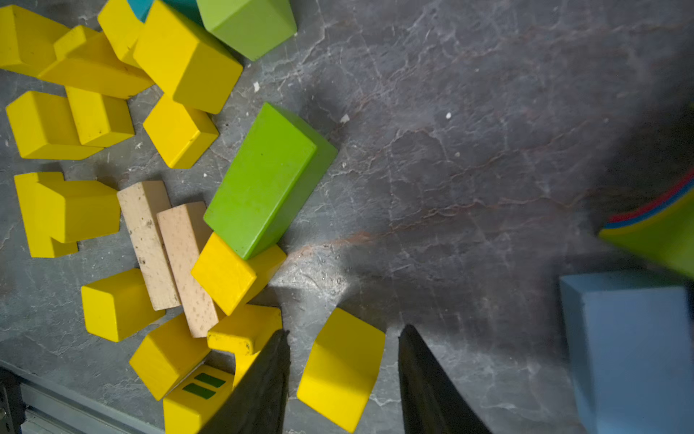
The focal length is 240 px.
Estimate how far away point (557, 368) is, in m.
0.107
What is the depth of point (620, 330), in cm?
8.6
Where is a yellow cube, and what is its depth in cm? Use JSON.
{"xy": [343, 365], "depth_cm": 10.4}
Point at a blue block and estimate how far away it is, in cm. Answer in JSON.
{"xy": [627, 321], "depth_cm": 8.5}
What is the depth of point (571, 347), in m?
0.101
